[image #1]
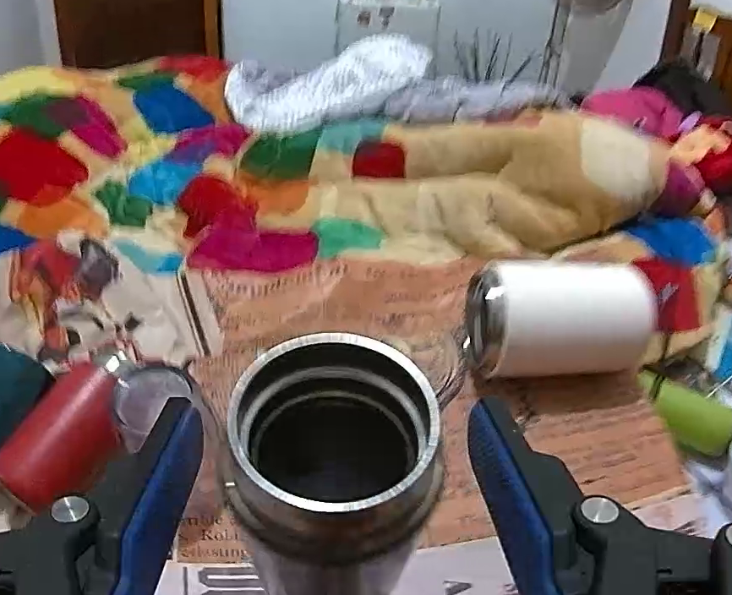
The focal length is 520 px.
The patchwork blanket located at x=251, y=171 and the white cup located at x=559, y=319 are 56.0 cm apart.
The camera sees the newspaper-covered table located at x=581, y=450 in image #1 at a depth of 34.3 cm.
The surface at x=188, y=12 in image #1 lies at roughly 224.8 cm from the camera.
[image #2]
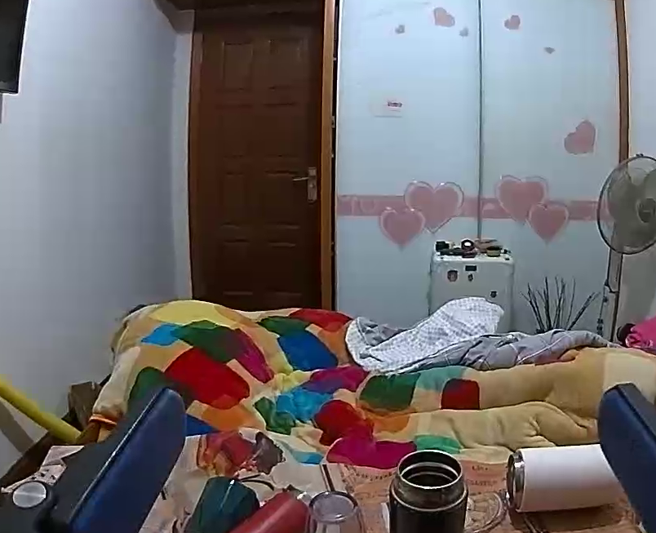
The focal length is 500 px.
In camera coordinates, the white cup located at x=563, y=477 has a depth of 50.8 cm.
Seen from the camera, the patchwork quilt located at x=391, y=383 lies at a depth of 109.4 cm.
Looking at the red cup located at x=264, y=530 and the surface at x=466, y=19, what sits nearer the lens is the red cup located at x=264, y=530.
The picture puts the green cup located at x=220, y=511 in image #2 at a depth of 51.4 cm.
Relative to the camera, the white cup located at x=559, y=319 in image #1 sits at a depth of 34.1 cm.
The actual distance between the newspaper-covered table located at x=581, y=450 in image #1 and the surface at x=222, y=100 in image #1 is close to 89.6 cm.
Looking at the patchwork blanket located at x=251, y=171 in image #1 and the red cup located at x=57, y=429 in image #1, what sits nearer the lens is the red cup.
